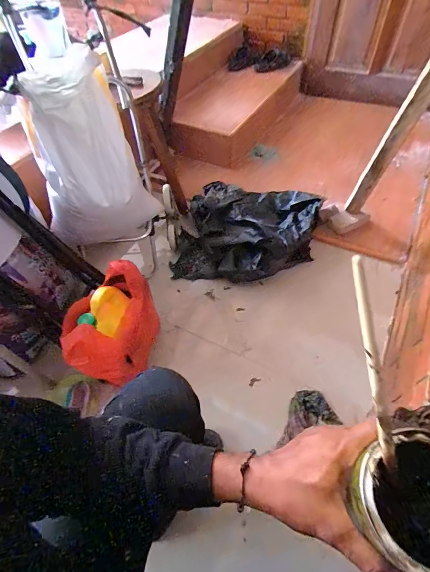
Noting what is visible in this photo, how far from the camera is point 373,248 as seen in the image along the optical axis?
1197mm

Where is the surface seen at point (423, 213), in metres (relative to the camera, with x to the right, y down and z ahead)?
(0.767, -0.266, 1.157)

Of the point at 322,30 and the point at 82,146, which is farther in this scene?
the point at 322,30

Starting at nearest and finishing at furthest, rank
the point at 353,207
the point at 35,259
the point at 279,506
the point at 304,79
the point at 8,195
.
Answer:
the point at 279,506, the point at 8,195, the point at 35,259, the point at 353,207, the point at 304,79

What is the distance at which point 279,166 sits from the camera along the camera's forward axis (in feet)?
5.987

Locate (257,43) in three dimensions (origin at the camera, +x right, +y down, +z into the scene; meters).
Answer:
(0.240, -1.353, 1.753)

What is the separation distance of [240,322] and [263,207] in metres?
0.532

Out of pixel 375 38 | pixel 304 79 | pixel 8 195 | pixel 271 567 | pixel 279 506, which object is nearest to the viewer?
pixel 279 506

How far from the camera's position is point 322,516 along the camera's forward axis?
0.268 metres

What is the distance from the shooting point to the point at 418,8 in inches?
57.55

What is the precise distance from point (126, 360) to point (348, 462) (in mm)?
615

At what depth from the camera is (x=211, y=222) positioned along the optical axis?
1.238 metres

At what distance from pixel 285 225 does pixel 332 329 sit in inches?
16.65

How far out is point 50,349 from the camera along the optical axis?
887 mm

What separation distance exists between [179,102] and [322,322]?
4.338ft

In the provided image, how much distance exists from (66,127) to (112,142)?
0.143 metres

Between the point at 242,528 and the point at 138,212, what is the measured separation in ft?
3.034

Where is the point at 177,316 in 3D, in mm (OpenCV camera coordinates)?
(-128, 105, 1061)

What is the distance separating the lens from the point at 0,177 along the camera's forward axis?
2.518 ft

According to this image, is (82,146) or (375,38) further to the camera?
(375,38)

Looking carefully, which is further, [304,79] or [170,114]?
[304,79]

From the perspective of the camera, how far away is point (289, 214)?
1.211m

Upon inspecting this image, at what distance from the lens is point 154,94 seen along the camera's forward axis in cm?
106.1
